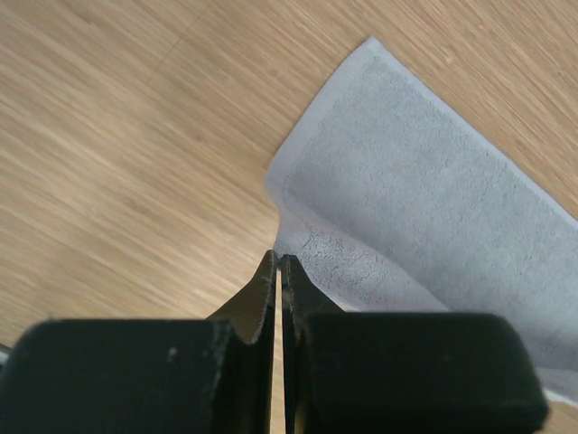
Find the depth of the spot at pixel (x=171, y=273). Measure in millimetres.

The depth is 278 millimetres.

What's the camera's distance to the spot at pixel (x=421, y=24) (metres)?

Approximately 0.257 metres.

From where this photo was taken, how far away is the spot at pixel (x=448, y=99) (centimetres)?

The depth is 27.3 centimetres.

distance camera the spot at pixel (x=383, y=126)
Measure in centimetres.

27.1 centimetres from the camera.

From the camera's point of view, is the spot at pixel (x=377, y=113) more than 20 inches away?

Nope

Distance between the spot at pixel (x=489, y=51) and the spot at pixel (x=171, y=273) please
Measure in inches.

Around 11.8 inches.

